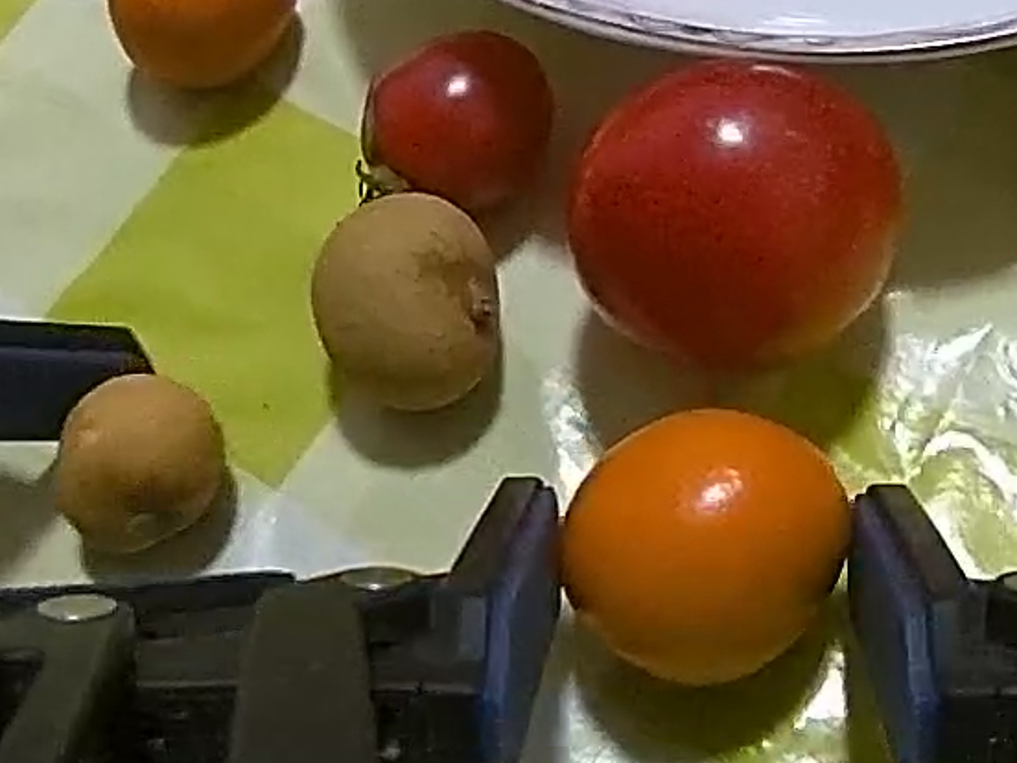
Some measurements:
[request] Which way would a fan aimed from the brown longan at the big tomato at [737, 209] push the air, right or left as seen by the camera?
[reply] right
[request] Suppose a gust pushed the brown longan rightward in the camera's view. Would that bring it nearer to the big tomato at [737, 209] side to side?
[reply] yes
